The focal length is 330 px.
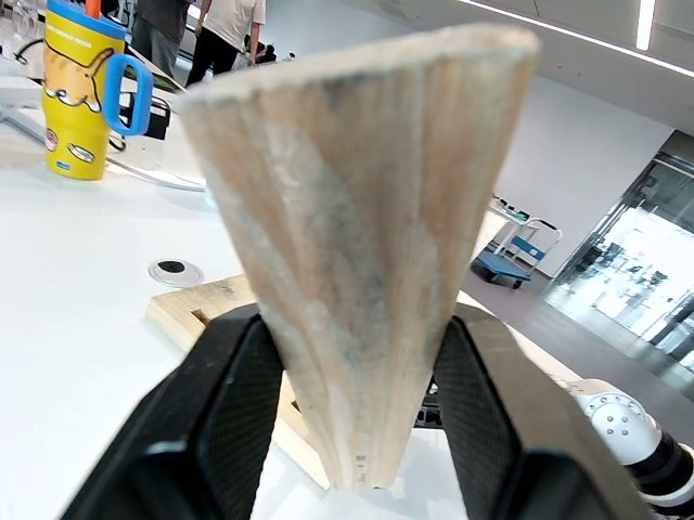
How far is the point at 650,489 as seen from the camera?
0.999 feet

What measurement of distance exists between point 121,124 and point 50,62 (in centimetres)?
9.6

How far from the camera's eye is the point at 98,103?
1.438 feet

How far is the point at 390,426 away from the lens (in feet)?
0.333

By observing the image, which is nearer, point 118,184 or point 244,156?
point 244,156

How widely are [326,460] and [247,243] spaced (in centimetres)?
9.9

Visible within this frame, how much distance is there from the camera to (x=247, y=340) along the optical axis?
2.73 inches

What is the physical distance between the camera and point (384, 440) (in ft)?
0.350

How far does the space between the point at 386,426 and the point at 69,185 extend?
56.4cm

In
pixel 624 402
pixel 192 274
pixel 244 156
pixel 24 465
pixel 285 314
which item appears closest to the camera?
pixel 244 156

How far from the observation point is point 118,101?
44.6cm

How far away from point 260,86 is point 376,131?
0.016m

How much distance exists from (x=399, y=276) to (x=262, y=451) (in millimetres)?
53

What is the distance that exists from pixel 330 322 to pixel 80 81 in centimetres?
55.8

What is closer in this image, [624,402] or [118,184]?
[624,402]

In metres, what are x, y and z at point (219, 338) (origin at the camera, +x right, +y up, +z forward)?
(-0.028, -0.012, 0.070)

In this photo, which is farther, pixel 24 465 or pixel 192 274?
pixel 192 274

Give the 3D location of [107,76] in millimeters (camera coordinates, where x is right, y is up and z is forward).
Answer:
(-319, 268, 424)

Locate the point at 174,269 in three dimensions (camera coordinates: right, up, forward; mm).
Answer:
(-220, 16, 402)

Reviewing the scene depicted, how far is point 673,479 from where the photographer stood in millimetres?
300

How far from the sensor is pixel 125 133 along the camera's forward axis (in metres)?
0.463

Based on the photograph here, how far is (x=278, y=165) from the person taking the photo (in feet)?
0.158

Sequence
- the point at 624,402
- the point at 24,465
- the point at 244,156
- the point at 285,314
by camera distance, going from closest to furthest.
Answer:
the point at 244,156, the point at 285,314, the point at 24,465, the point at 624,402
